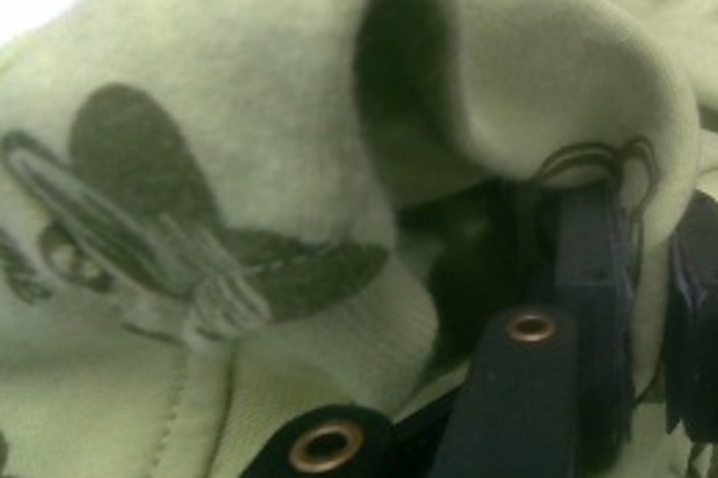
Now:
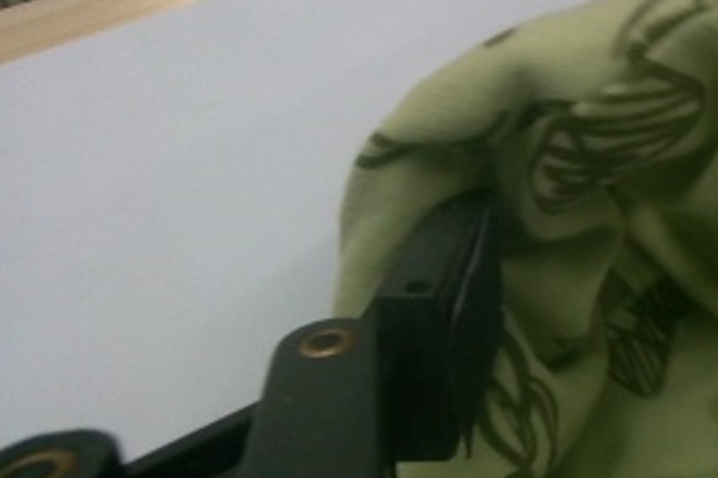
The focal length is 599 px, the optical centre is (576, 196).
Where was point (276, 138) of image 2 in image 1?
out of view
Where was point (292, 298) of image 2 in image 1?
out of view
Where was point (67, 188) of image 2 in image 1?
out of view
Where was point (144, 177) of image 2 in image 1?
out of view
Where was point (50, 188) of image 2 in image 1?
out of view
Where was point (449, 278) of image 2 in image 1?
on the gripper
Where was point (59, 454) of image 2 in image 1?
on the gripper
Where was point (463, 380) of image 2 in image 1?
on the gripper
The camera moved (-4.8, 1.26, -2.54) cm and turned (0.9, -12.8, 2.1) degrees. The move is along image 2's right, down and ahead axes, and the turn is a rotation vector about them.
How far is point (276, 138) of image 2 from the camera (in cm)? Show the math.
Match in image 1: out of view, so can't triangulate
Depth by eye ≈ 20.7 cm
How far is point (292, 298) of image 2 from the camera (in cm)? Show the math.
Match in image 1: out of view, so can't triangulate
Depth by eye ≈ 16.3 cm
